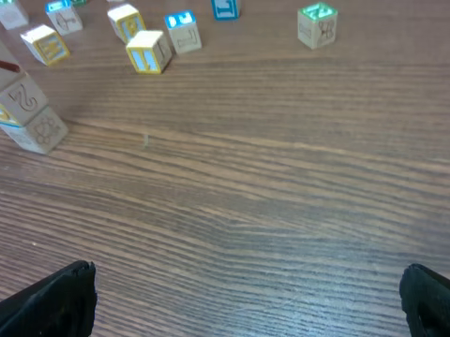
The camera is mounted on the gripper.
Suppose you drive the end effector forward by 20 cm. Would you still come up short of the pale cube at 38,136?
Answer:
No.
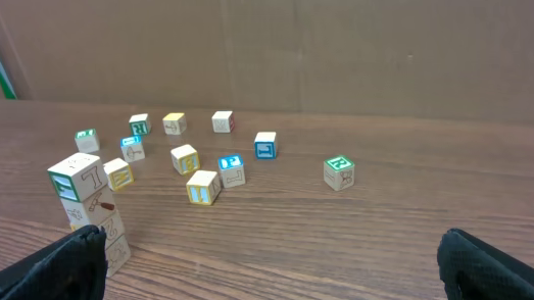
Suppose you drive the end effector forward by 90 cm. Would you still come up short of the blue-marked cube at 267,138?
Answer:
No.
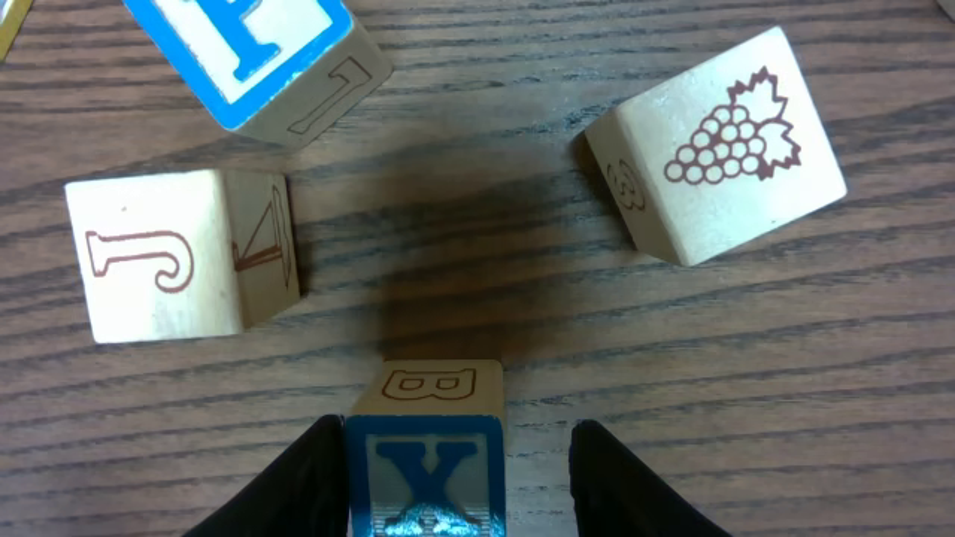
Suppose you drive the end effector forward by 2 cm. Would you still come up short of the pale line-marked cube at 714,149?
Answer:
No.
